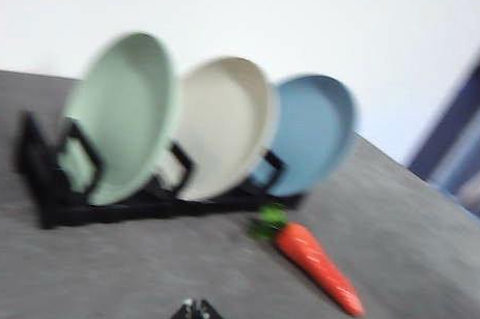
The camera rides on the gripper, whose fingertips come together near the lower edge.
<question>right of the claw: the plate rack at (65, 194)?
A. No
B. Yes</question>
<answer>A</answer>
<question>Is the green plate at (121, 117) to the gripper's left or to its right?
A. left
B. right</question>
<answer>A</answer>
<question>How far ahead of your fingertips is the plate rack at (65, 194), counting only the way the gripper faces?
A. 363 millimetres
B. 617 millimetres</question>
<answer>A</answer>
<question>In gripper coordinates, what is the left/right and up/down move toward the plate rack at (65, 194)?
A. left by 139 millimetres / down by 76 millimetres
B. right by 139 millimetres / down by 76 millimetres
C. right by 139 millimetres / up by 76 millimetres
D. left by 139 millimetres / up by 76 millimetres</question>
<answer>A</answer>
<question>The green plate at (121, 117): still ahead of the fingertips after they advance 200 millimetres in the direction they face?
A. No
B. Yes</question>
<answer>B</answer>
